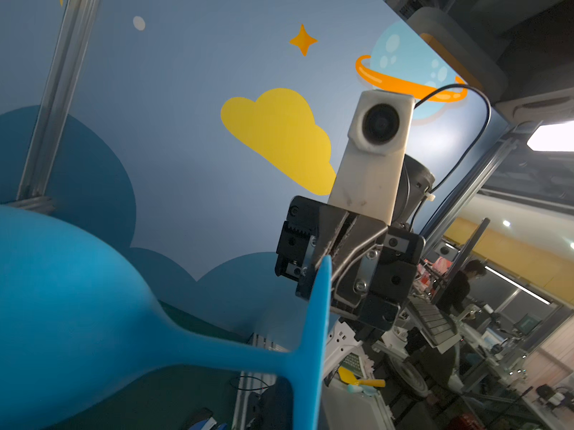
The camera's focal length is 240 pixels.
distance camera point [379, 316]
About 6.2 in from the camera.

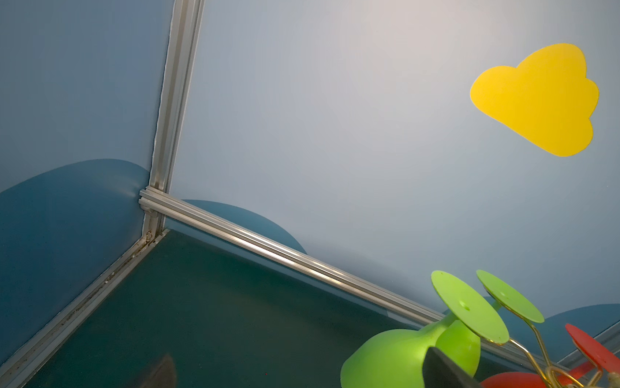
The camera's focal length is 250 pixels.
distance camera point [143, 139]
About 17.5 in from the camera.

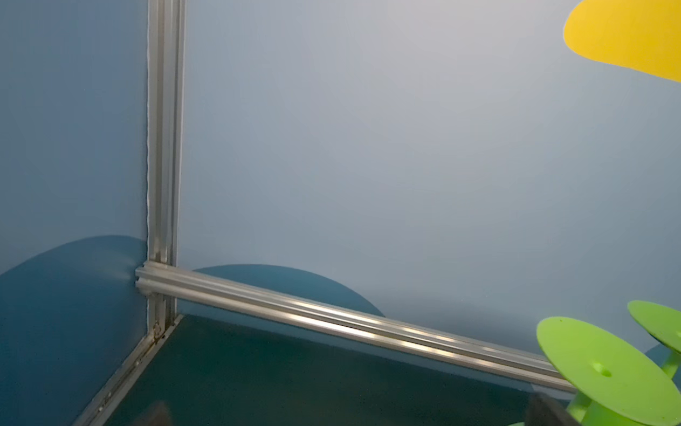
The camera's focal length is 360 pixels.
distance camera point [337, 271]
About 22.8 in from the camera.

